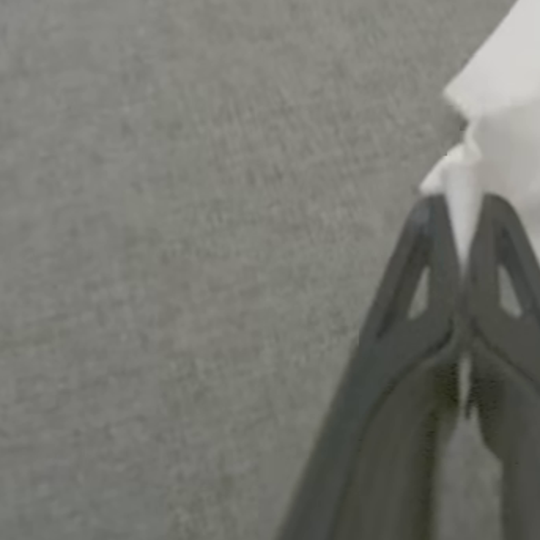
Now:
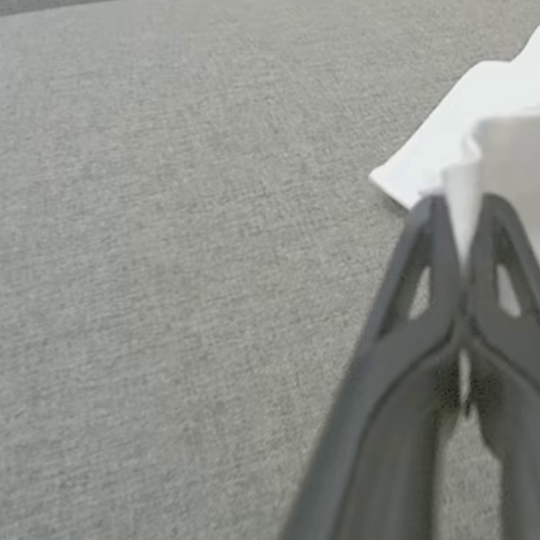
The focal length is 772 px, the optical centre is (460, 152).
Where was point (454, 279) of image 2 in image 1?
on the gripper
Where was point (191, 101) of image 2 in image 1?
out of view
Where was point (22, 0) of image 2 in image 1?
out of view
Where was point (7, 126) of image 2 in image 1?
out of view
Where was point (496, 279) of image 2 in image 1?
on the gripper
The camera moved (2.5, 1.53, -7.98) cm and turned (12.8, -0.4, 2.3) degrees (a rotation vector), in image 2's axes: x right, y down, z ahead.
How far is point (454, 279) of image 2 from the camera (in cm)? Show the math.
In image 1: it moves with the camera, so can't triangulate
Depth by eye ≈ 8.6 cm
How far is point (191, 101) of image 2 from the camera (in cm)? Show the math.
In image 1: out of view, so can't triangulate
Depth by eye ≈ 27.8 cm
